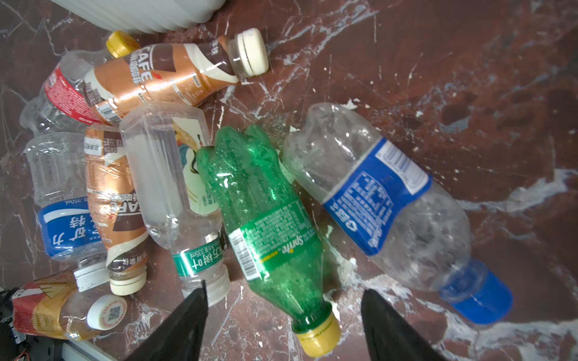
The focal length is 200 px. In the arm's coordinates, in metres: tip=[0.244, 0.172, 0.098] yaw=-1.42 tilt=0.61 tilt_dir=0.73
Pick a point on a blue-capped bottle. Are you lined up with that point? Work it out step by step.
Blue-capped bottle: at (390, 212)
Spot straight below the gripper: (300, 269)
Gap right in the image ~ 0.054 m
Gap up in the image ~ 0.034 m
Image right, in the arm's axes = (cos(yaw), sin(yaw)) = (cos(-1.42), sin(-1.42)) = (0.150, -0.989)
Image up, in the arm's axes = (-sin(yaw), cos(yaw)) = (0.989, 0.150)
Move = gap right * image right + gap up * image up = 0.054 * (0.150, -0.989) + 0.034 * (0.989, 0.150) = (0.042, -0.048) m
New position = tip + move = (0.244, 0.172) + (0.042, -0.048) = (0.286, 0.124) m
Distance to move = sqrt(0.042**2 + (-0.048)**2) = 0.064 m
Lined up (within 0.02 m)? 0.064 >= 0.02, so no
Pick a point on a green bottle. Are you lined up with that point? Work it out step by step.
Green bottle: at (265, 219)
Spot straight below the gripper: (300, 269)
Gap right in the image ~ -0.021 m
Gap up in the image ~ 0.030 m
Image right, in the arm's axes = (cos(yaw), sin(yaw)) = (cos(-1.42), sin(-1.42)) = (0.150, -0.989)
Image up, in the arm's axes = (-sin(yaw), cos(yaw)) = (0.989, 0.150)
Move = gap right * image right + gap up * image up = -0.021 * (0.150, -0.989) + 0.030 * (0.989, 0.150) = (0.027, 0.025) m
New position = tip + move = (0.244, 0.172) + (0.027, 0.025) = (0.271, 0.197) m
Distance to move = sqrt(0.027**2 + 0.025**2) = 0.037 m
Lined up (within 0.02 m)? 0.037 >= 0.02, so no
